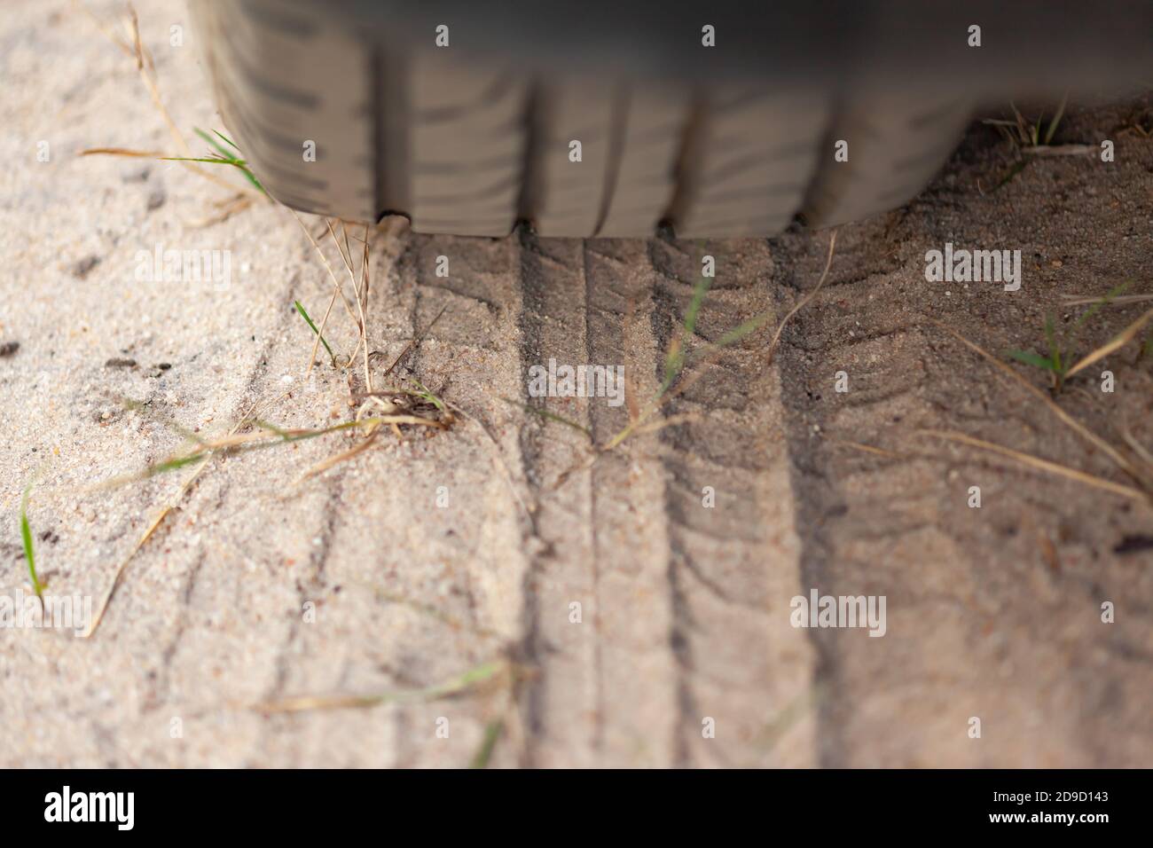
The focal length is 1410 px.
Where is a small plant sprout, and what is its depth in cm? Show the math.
Location: (29, 542)
Opposite edges: (24, 487), (37, 597)
Apparent size = √((37 − 24)² + (597 − 487)²) = 111 px
Physical size ≈ 2.8 cm
Depth = focal length × physical size ÷ apparent size = 1410 × 2.8 ÷ 111 = 35.6 cm
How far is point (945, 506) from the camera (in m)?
0.351
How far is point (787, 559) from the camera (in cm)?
34.9
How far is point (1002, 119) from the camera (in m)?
0.436
